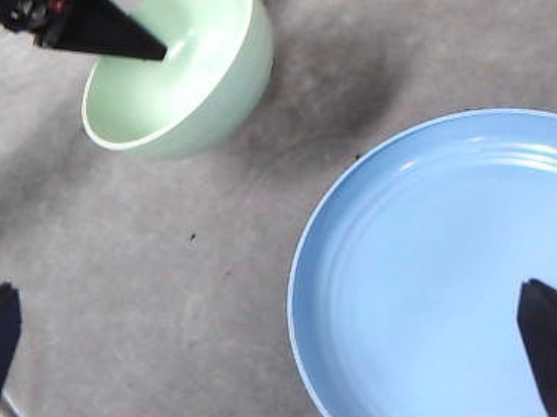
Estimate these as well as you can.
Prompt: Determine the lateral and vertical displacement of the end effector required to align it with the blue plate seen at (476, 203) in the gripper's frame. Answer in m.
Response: 0.113 to the right, 0.095 down

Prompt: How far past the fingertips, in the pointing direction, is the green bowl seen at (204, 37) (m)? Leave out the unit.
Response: 0.355

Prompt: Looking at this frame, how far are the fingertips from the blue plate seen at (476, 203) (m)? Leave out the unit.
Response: 0.274

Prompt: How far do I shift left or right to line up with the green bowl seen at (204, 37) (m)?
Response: 0.044 to the left

